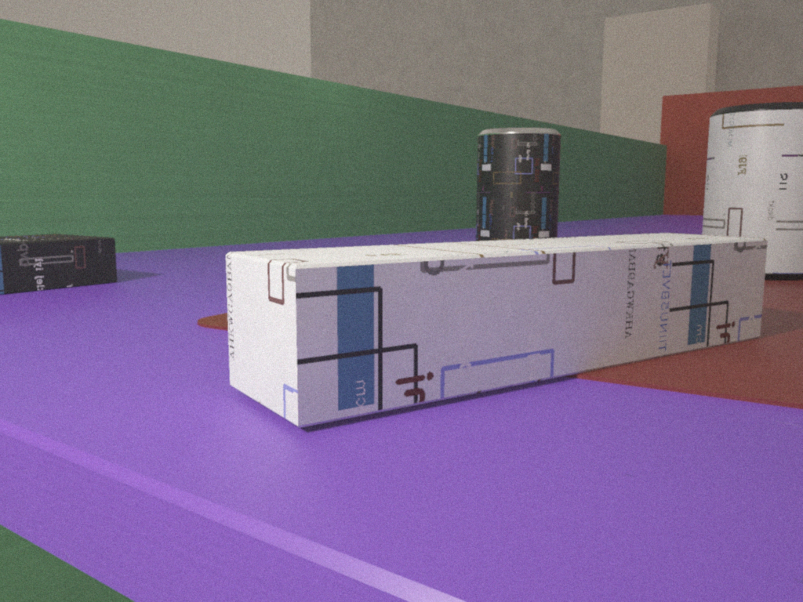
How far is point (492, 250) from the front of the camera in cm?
20.2

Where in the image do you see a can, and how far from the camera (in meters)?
[517, 183], 0.615 meters

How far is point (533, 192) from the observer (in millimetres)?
617

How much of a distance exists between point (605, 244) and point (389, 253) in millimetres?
79

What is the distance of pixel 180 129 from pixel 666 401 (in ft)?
2.03

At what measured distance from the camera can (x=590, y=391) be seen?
201 mm

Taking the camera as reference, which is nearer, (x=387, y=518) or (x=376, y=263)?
(x=387, y=518)

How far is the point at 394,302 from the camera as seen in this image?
174 mm

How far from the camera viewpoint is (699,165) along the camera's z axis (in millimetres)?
1921

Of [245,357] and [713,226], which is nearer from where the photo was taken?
[245,357]

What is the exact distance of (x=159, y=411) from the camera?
0.18 m

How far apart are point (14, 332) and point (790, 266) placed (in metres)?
0.43

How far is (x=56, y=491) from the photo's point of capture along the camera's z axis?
0.519 ft

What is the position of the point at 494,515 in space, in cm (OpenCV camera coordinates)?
(1.6, 3.7, 12.3)

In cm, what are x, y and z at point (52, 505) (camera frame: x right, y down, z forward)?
(-7.8, 4.6, 16.0)

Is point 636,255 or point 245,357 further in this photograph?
point 636,255

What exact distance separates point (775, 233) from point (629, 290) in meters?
0.28

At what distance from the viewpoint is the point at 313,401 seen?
16.5 centimetres
